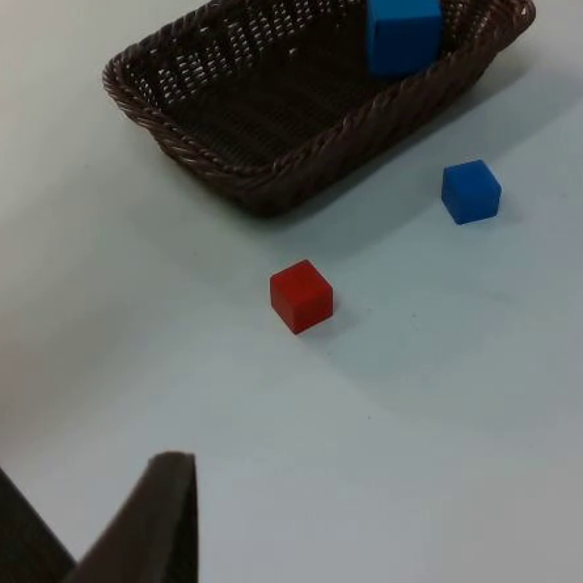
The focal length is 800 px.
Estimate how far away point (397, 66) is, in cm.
63.1
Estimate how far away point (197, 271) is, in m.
0.542
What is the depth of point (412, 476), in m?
0.426
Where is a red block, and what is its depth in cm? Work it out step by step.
Pixel: (301, 296)
Endpoints: (287, 269), (316, 324)
Span in pixels = sqrt((316 - 287)^2 + (324 - 269)^2) = 62 px
True span: about 3.9 cm
Depth = focal length * true span / span in pixels = 800 * 3.9 / 62 = 50.3 cm
